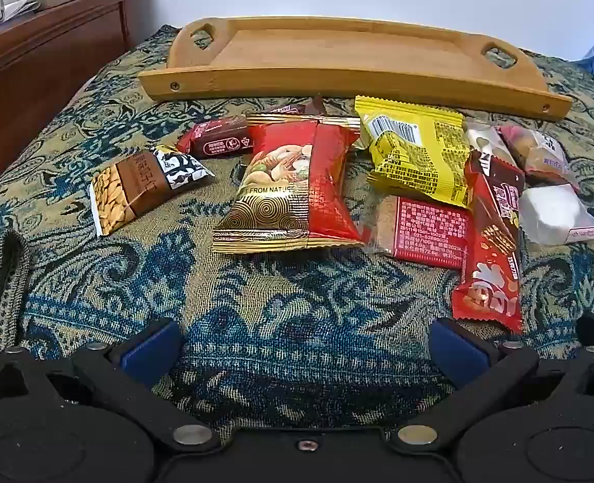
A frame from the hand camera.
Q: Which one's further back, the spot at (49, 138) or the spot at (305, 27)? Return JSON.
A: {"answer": "spot at (305, 27)"}
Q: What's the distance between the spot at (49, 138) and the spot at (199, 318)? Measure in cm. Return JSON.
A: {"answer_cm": 25.3}
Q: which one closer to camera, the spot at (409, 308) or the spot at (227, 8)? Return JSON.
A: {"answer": "spot at (409, 308)"}
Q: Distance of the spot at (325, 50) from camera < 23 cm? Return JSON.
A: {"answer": false}
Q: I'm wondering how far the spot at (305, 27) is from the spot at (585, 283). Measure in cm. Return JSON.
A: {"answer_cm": 44.9}
